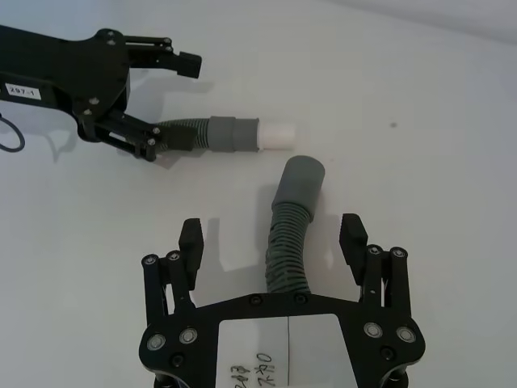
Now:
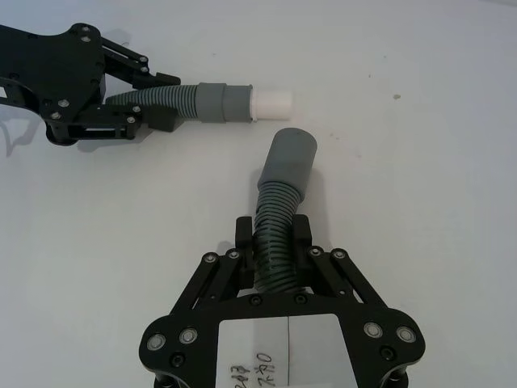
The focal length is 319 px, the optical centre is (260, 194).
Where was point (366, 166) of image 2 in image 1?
[363, 193]
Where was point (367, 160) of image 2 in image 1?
[364, 188]
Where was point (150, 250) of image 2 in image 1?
hidden
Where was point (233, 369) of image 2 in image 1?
on the gripper
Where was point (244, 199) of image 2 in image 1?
[251, 222]
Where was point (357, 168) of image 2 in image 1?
[355, 195]
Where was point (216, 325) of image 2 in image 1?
on the gripper
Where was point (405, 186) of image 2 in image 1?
[399, 212]
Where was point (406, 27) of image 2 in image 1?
[401, 64]
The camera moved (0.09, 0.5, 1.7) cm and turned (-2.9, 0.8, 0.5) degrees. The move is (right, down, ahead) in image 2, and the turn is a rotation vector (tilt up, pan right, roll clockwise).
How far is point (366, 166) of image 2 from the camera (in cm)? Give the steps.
In image 1: (363, 193)
Lens distortion: small
Corrected for the turn = (363, 193) rotated by (2.9, -0.8, -0.5) degrees = (358, 176)
Parallax in y = 176 - 166 = 10 px
Pixels from centre = 176 - 194 = -18 px
Depth = (focal length * move down - pixels from centre * move ahead) / parallax = (319 * 0.5 - (-18) * 1.7) / 10 = (159.5 - (-30.6)) / 10 = 190.1 / 10 = 19.0 cm
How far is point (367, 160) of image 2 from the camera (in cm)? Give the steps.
In image 1: (364, 188)
Lens distortion: small
Corrected for the turn = (364, 188) rotated by (2.9, -0.8, -0.5) degrees = (359, 171)
Parallax in y = 171 - 160 = 11 px
Pixels from centre = 171 - 194 = -23 px
Depth = (focal length * move down - pixels from centre * move ahead) / parallax = (319 * 0.5 - (-23) * 1.7) / 11 = (159.5 - (-39.1)) / 11 = 198.6 / 11 = 18.1 cm
